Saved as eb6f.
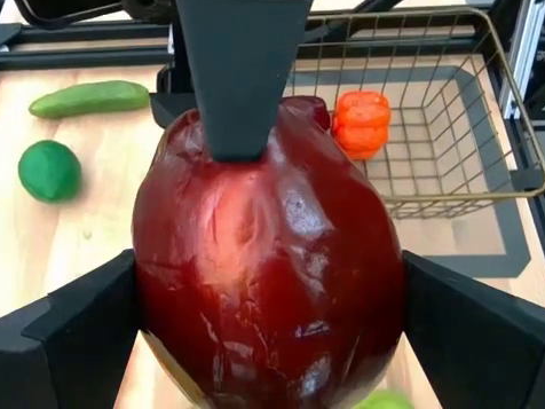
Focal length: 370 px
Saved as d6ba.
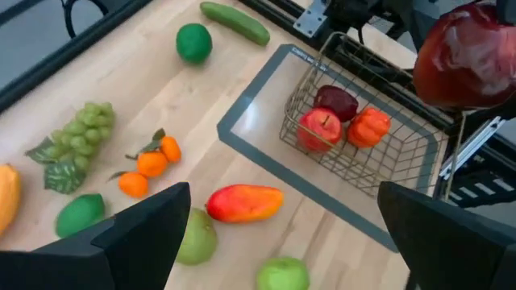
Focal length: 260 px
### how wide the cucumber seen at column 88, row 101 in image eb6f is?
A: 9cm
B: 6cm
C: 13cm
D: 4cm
D

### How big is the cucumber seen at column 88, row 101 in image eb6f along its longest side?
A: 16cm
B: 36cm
A

